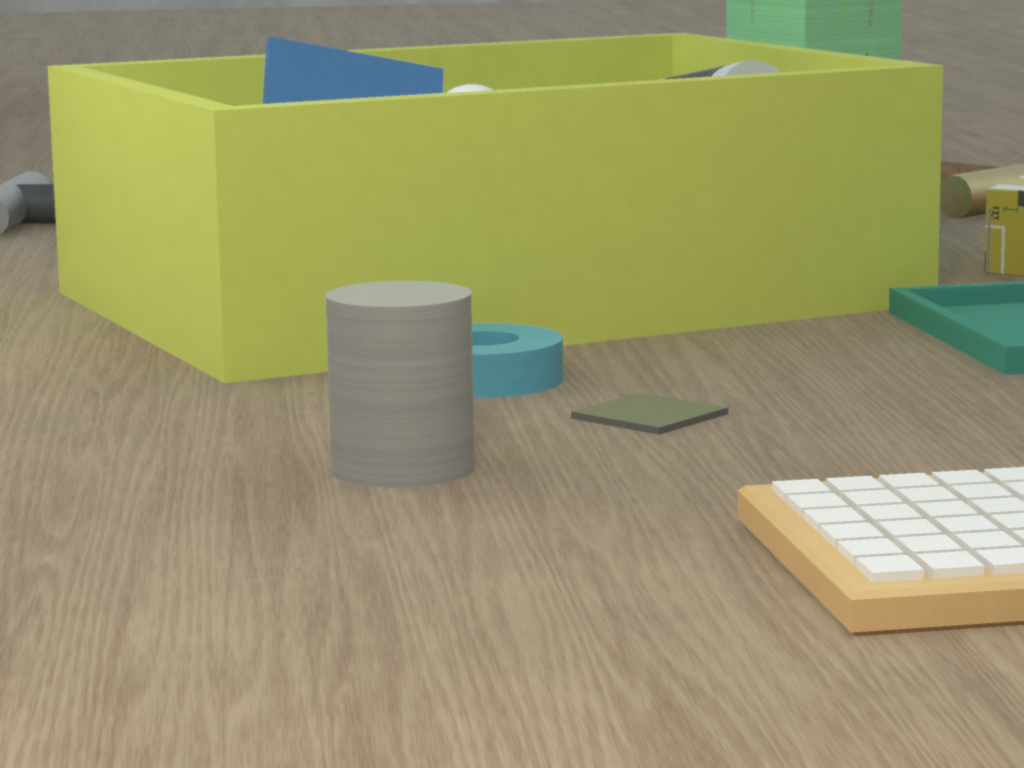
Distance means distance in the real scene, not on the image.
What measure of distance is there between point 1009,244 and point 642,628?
64.4 cm

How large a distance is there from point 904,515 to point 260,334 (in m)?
0.385

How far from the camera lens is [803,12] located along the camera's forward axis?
1411mm

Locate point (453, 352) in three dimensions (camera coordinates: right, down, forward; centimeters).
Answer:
(-2.1, -1.2, 91.8)

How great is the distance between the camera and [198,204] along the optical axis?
1.107m

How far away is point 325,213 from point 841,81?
0.899 ft

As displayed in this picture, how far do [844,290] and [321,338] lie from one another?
0.911 feet

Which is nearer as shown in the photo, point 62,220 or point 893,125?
point 893,125

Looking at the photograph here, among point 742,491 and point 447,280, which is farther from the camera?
point 447,280

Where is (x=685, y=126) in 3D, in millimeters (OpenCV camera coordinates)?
(82, -121, 1179)

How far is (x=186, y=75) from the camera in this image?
132.4 cm

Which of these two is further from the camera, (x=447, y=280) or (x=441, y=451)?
(x=447, y=280)

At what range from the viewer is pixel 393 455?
3.007 feet

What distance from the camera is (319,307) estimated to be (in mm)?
1114

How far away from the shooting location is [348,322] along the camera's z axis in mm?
913

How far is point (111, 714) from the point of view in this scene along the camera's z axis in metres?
0.684

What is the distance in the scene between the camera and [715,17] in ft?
10.732
